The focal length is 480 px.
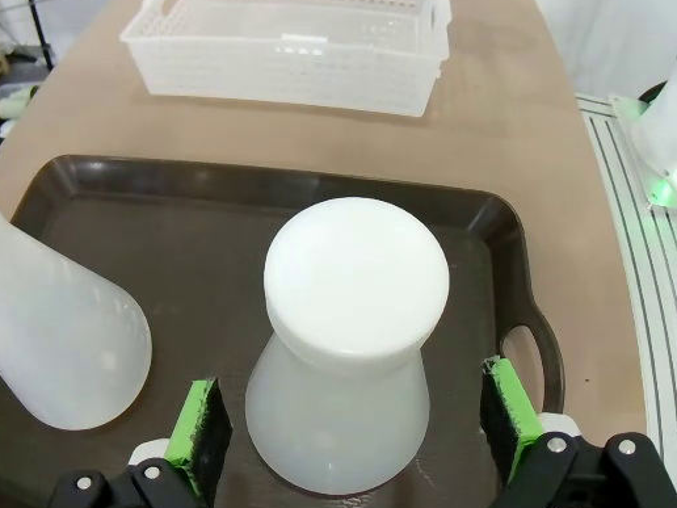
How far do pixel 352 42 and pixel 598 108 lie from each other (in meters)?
0.481

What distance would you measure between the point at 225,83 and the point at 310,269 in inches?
13.35

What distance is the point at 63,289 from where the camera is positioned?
20.3 cm

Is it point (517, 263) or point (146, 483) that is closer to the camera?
point (146, 483)

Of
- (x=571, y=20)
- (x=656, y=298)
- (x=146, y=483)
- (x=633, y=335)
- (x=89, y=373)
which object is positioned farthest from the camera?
(x=571, y=20)

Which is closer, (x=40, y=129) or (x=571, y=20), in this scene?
(x=40, y=129)

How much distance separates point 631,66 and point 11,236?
1.821 m

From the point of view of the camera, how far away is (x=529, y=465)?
3.37 inches

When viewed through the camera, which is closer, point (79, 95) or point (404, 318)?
point (404, 318)

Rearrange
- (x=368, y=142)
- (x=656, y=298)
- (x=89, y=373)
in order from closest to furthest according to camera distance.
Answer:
1. (x=89, y=373)
2. (x=368, y=142)
3. (x=656, y=298)

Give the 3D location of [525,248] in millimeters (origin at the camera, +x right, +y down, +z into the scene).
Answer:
(133, -4, 321)

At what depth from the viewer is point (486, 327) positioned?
12.29 inches

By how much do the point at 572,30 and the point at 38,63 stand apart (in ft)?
7.265

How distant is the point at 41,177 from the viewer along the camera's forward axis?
33.4cm

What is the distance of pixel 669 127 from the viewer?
56.8cm

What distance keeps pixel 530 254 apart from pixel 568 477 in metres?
0.286

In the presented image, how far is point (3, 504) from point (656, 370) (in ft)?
2.089

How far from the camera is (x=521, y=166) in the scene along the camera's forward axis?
0.401m

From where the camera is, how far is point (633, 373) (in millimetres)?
298

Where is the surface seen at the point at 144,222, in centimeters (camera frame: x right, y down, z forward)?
(-14.9, -2.4, 34.4)

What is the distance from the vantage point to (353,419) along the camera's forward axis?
0.144 meters

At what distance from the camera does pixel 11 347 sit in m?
0.183

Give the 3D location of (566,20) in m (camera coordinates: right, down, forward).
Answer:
(0.760, -0.774, 1.322)
